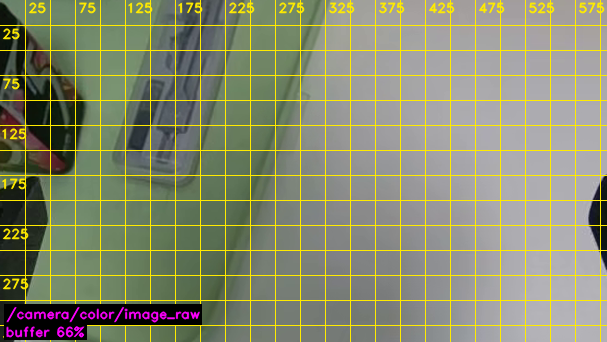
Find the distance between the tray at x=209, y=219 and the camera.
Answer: 12.1 in
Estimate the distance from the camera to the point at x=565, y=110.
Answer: 12.3 in
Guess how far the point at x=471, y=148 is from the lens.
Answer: 12.2 in
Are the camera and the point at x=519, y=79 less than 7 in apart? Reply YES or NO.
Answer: NO
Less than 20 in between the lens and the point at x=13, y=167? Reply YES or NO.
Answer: YES
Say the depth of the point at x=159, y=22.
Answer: 13.2 in
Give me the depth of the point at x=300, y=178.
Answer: 12.3 in
